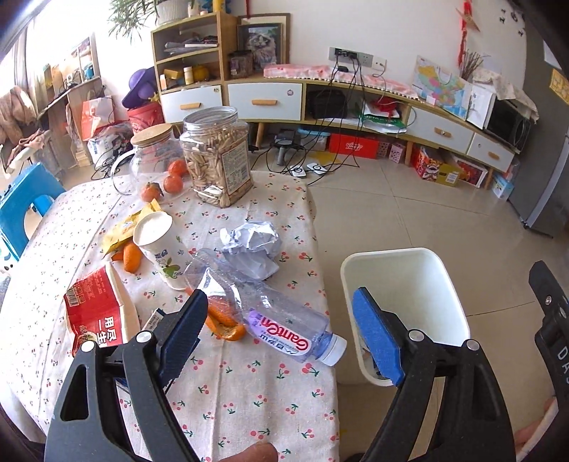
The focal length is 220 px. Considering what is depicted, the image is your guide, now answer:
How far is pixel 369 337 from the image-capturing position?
3.38 inches

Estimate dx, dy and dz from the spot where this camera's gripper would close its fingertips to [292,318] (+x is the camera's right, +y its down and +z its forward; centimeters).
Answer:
(1.1, 3.9, 5.5)

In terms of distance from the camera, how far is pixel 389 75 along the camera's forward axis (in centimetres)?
90.8

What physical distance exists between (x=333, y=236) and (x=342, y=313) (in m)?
0.294

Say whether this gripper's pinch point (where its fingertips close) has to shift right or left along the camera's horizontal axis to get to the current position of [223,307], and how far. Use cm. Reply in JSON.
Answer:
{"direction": "left", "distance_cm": 5.3}

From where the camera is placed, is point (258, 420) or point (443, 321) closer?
point (258, 420)

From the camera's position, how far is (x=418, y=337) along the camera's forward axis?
0.067 meters

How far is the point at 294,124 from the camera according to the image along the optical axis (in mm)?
1050

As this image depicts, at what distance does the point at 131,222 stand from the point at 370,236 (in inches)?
28.40

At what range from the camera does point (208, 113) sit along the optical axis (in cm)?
28.7

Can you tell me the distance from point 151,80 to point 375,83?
3.995 ft

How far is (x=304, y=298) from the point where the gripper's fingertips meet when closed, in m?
0.136

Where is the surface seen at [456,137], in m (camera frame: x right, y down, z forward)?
(1.007, -0.559, 0.851)

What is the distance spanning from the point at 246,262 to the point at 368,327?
0.184 m

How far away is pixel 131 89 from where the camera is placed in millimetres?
852

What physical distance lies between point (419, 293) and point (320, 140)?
95.5 centimetres

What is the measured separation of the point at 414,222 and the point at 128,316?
960 mm

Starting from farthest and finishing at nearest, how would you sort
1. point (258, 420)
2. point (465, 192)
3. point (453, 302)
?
point (465, 192) → point (453, 302) → point (258, 420)

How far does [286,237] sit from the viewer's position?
0.322 meters

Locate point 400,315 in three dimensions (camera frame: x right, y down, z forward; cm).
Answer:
(30.0, 20.0, 46.4)

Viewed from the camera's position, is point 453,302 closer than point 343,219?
Yes

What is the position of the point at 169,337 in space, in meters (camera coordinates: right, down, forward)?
(-0.042, 0.039, 0.069)

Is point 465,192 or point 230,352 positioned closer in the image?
point 230,352

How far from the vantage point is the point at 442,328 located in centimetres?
30.7

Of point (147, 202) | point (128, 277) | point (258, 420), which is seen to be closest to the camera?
point (258, 420)

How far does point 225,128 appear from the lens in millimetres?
279

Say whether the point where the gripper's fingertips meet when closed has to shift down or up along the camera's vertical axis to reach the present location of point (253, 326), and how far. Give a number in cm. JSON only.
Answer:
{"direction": "down", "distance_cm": 4.6}
